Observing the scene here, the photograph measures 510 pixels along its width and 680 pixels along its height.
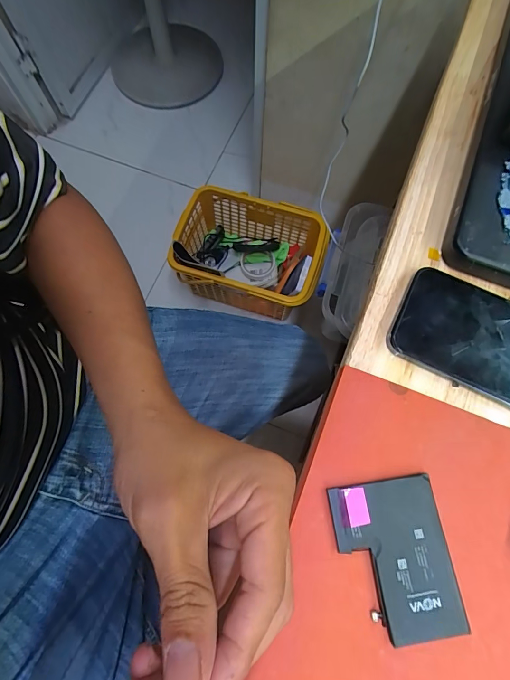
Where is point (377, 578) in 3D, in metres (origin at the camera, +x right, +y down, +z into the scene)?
(0.075, 0.145, 0.221)

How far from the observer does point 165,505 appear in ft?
0.48

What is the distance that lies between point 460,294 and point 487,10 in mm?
309

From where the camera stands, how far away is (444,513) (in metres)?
0.23

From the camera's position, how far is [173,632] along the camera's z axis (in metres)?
0.13

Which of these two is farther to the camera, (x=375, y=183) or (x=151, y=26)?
(x=151, y=26)

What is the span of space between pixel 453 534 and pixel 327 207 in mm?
883

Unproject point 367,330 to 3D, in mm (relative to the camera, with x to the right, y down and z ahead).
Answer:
(86, -7, 276)

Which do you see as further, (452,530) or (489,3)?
(489,3)

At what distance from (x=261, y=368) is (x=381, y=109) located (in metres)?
0.52

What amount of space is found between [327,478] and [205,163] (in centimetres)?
125.4

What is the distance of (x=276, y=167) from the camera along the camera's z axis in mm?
1112

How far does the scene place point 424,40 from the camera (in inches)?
20.82

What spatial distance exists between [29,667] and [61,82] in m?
1.31

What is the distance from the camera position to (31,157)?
0.26m

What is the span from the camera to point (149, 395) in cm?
19.6

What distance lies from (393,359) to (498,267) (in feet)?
0.34

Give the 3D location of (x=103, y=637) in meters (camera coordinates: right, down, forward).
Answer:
(-0.153, 0.301, 0.368)

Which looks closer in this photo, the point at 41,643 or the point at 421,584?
the point at 421,584

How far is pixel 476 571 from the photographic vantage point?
223 millimetres

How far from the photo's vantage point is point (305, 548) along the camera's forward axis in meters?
0.23

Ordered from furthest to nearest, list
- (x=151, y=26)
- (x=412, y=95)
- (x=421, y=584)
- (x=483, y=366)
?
(x=151, y=26) → (x=412, y=95) → (x=483, y=366) → (x=421, y=584)

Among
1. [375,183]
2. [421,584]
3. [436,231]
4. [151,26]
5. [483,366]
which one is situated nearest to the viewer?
[421,584]
